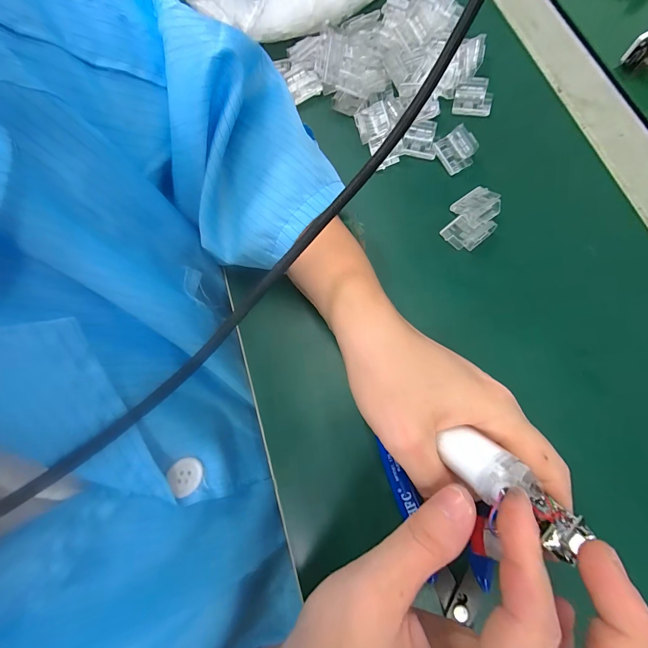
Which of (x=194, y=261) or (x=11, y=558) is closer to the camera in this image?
(x=11, y=558)

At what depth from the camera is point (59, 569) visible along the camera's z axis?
0.410 feet

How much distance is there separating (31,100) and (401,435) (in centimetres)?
19.4

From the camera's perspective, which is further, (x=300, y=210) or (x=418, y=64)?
(x=418, y=64)

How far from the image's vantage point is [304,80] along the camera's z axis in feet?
0.885

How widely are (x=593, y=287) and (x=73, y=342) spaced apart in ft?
0.978

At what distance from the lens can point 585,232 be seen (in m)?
0.221

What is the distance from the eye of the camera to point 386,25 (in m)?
0.261

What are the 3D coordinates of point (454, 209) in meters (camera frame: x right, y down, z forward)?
(0.097, -0.085, 0.229)

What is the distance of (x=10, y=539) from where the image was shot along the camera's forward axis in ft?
0.391

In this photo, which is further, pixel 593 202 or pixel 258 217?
pixel 593 202

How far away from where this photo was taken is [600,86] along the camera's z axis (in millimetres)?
239

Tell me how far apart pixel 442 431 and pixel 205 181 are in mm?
185

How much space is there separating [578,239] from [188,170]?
0.264 metres

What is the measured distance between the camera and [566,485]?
5.34 inches

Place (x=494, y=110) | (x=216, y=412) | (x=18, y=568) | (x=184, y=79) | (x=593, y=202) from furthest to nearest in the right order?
(x=494, y=110)
(x=593, y=202)
(x=216, y=412)
(x=184, y=79)
(x=18, y=568)

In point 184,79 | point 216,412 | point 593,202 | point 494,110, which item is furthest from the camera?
point 494,110

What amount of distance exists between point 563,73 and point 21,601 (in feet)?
1.479

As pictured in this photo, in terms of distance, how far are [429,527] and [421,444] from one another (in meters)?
0.030

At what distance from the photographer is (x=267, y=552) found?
20.2cm

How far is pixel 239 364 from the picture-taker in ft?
0.776

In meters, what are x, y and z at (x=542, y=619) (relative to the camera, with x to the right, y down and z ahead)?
(0.069, 0.093, 0.097)

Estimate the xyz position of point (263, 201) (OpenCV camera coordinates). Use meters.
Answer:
(-0.036, -0.073, 0.183)
